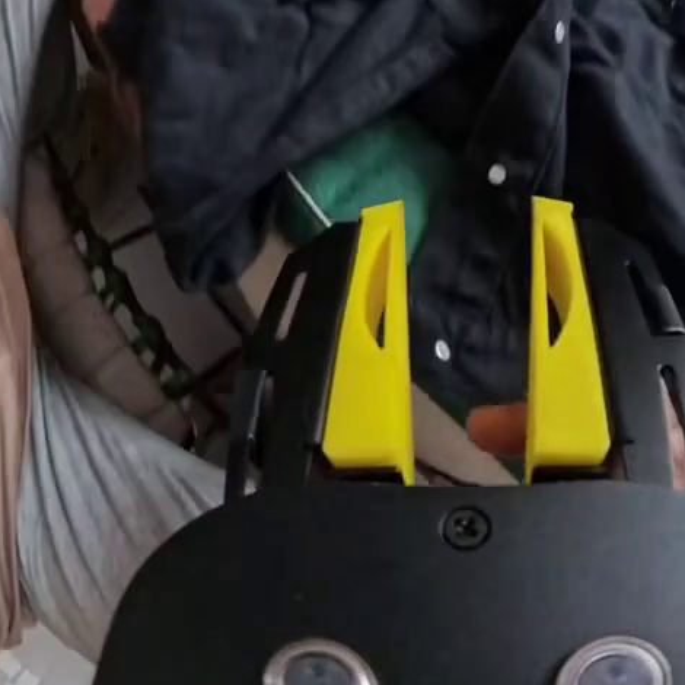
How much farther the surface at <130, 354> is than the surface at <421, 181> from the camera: 18 cm.
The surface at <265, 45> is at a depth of 19 cm.
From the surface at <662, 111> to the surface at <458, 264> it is 20 cm.
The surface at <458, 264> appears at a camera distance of 23 cm.
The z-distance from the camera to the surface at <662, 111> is 20 cm.
